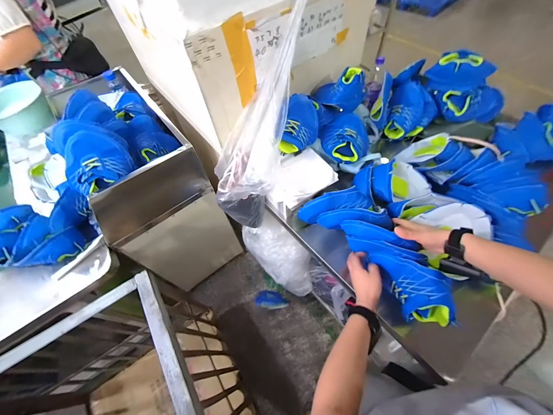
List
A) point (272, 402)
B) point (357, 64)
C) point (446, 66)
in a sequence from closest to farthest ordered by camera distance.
1. point (446, 66)
2. point (357, 64)
3. point (272, 402)

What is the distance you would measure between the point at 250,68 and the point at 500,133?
841mm

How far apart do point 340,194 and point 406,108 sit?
1.641ft

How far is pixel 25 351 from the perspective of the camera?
0.66 meters

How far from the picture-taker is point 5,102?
3.844ft

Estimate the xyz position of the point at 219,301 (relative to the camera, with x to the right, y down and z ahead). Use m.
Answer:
(-0.338, 0.559, 1.389)

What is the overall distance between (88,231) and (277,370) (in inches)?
41.83

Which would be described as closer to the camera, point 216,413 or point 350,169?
point 350,169

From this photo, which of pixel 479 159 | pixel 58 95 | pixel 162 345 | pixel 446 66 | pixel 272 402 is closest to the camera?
pixel 162 345

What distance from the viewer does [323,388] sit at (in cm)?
37.4

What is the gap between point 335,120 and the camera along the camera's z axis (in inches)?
30.96

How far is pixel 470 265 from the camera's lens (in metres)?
0.45

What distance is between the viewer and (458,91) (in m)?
0.80

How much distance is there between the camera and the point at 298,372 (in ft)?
3.81

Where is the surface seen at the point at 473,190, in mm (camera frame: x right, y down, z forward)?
(538, -46, 635)

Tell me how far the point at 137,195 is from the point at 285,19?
0.91 metres

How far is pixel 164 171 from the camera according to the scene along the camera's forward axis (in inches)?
45.86

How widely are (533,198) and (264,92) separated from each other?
73.3 cm

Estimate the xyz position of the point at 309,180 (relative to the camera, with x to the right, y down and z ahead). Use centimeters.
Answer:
(9.9, -8.3, 70.8)

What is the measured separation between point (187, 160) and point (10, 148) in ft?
2.74

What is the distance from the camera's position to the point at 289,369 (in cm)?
116.8

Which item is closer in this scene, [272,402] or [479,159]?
[479,159]
